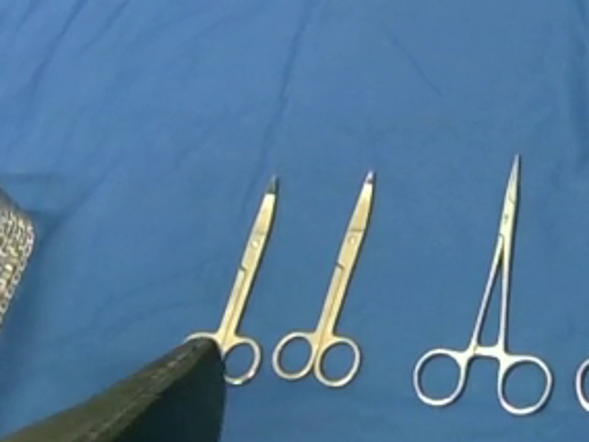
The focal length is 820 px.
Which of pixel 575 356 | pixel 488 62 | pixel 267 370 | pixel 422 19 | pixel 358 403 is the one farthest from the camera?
pixel 422 19

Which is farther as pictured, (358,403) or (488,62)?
(488,62)

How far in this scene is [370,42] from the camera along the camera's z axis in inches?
21.97

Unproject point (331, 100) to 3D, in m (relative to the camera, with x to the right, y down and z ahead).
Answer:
(0.026, -0.080, 0.545)

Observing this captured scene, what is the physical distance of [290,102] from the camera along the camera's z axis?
21.94 inches

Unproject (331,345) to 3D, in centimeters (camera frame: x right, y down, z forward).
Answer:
(2.1, 6.9, 45.2)

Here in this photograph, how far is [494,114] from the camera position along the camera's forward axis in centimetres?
48.9

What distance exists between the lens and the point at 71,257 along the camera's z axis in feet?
1.834

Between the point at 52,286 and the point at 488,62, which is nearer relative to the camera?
the point at 488,62

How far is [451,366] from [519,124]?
0.514 ft

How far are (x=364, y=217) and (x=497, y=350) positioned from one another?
11.9 cm

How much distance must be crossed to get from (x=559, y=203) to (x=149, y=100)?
0.310m

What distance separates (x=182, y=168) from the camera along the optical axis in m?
0.563

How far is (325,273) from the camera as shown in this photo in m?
0.478

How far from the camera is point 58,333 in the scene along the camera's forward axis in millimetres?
529

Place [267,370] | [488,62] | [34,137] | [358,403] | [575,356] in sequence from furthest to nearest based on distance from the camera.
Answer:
1. [34,137]
2. [488,62]
3. [267,370]
4. [358,403]
5. [575,356]

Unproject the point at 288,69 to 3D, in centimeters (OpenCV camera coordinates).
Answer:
(-0.3, -10.5, 57.4)

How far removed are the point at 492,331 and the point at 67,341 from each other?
26.4cm

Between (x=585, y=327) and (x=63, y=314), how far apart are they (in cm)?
32.2

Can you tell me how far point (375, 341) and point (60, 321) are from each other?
0.686 feet

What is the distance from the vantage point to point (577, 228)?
0.430m

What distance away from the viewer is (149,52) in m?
0.636

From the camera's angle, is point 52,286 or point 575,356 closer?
point 575,356
